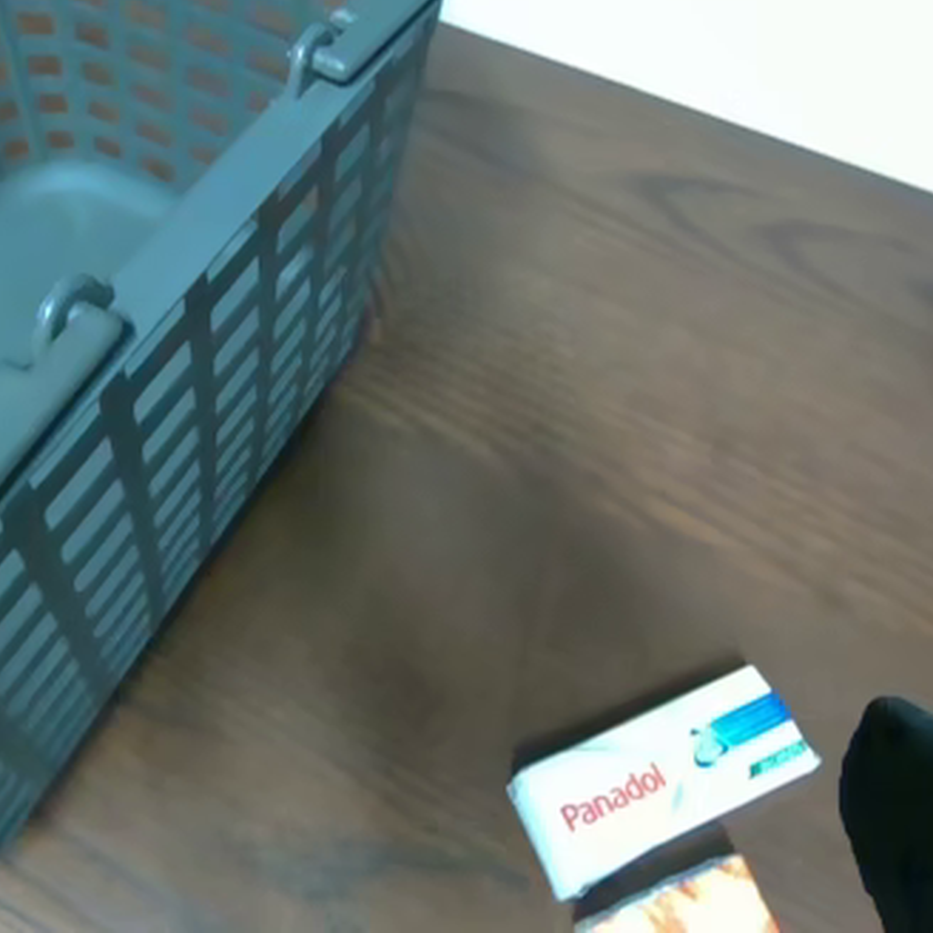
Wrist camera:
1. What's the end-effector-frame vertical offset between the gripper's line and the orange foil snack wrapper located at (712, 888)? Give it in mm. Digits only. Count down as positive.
261
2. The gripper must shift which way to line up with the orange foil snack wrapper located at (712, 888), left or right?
right
